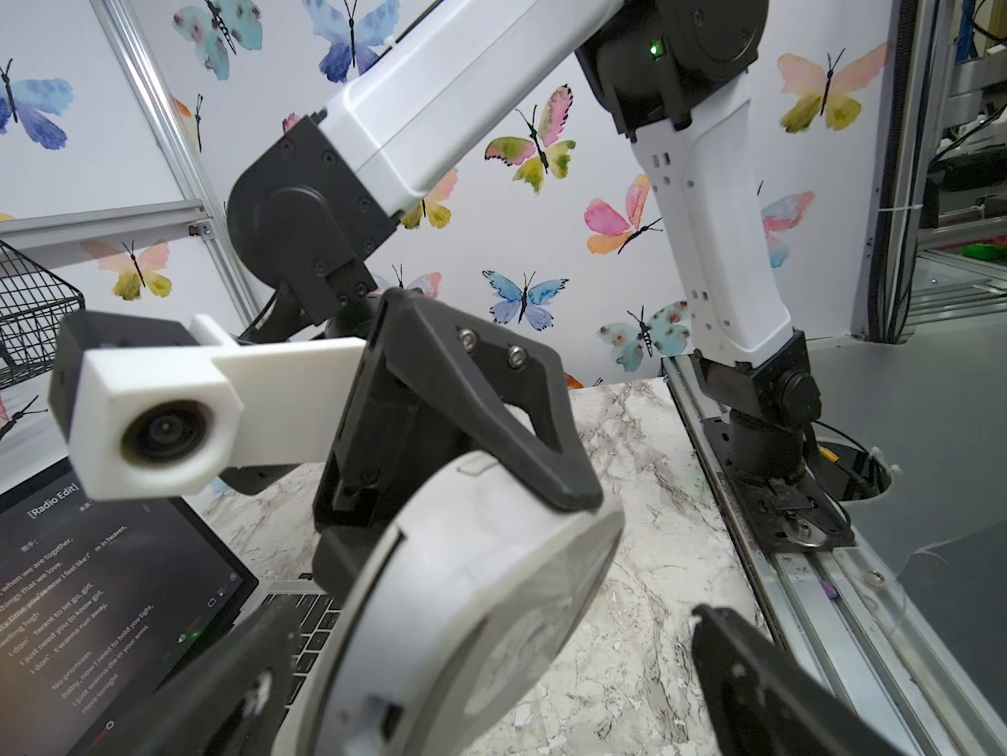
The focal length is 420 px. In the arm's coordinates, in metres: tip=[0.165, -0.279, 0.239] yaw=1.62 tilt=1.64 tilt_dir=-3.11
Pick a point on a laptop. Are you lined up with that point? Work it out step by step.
Laptop: at (53, 605)
Spot straight below the gripper: (493, 625)
Offset right in the image ~ -0.367 m
Offset up in the image ~ 0.166 m
Image right, in the arm's axes = (cos(yaw), sin(yaw)) = (cos(1.62), sin(1.62)) = (-0.049, 0.999)
Image up, in the arm's axes = (-sin(yaw), cos(yaw)) = (-0.999, -0.049)
Move = offset right * image right + offset up * image up = -0.367 * (-0.049, 0.999) + 0.166 * (-0.999, -0.049) = (-0.148, -0.375) m
Goal = tip + move = (0.165, -0.279) + (-0.148, -0.375) = (0.017, -0.654) m
Distance to move = sqrt((-0.148)**2 + (-0.375)**2) = 0.403 m
Lined up (within 0.02 m)? 0.403 >= 0.02, so no
